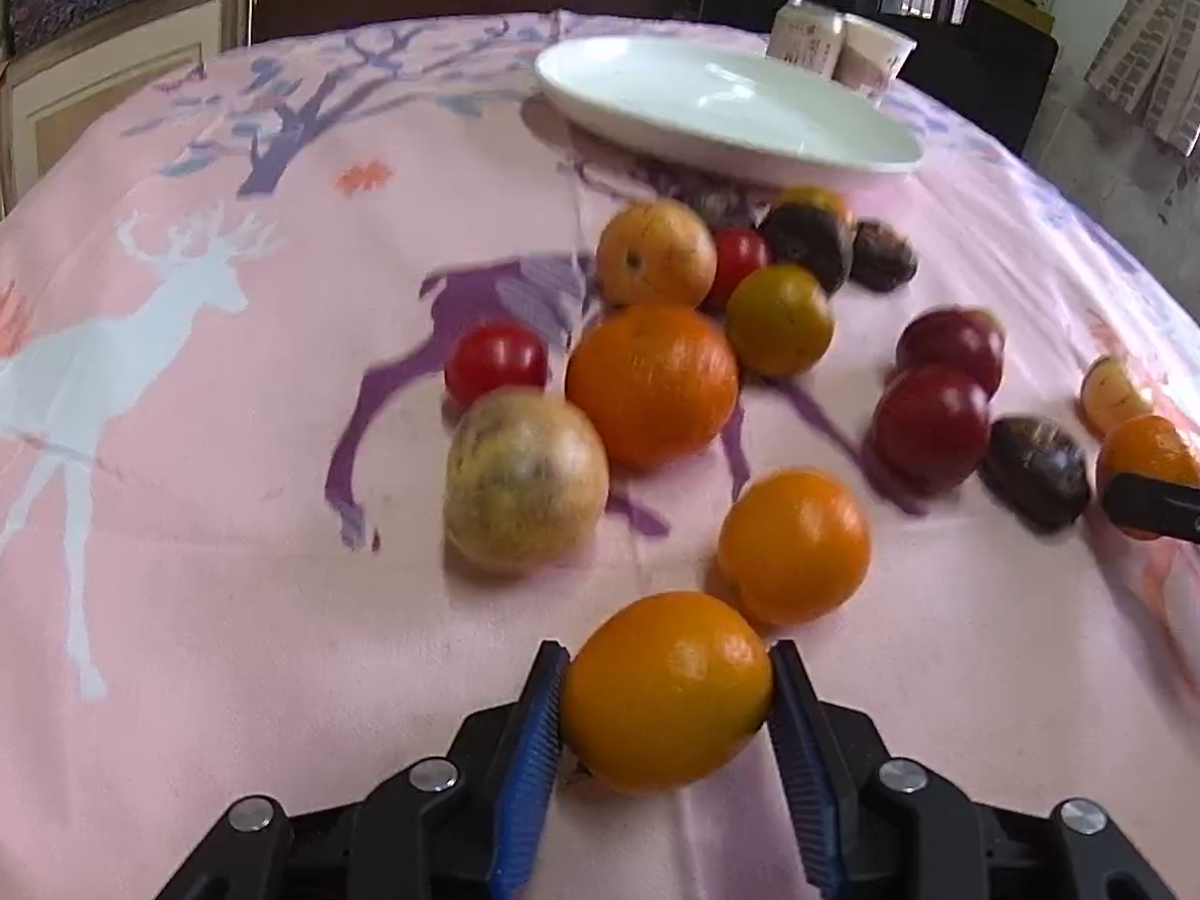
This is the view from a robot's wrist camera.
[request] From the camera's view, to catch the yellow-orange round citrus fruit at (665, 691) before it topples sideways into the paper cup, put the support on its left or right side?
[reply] right
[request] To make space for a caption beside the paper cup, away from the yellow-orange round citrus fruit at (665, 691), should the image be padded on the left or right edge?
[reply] right
